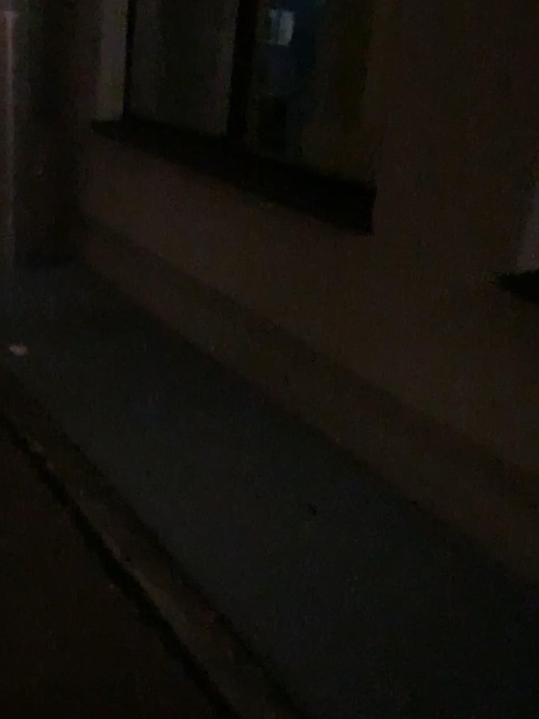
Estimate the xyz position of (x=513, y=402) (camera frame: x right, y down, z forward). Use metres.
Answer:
(0.71, 0.13, 2.73)

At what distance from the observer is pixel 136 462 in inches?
123

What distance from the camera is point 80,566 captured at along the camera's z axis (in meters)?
2.53

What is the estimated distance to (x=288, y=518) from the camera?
288 centimetres

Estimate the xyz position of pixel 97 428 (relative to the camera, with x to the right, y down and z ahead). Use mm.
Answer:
(-629, 251, 3361)

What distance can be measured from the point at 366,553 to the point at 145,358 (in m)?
1.72

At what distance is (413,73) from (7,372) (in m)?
1.96

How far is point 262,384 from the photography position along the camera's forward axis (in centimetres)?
393

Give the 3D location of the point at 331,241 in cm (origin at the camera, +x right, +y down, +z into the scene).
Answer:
(23, -43, 347)

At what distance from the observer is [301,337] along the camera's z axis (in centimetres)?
367

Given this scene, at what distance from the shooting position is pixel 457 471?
9.72 feet

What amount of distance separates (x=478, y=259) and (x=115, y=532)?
4.46 ft

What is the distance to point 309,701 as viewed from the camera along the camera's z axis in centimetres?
208

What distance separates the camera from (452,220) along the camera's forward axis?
2.92 meters

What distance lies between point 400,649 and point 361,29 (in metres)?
2.79

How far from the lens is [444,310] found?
2977mm
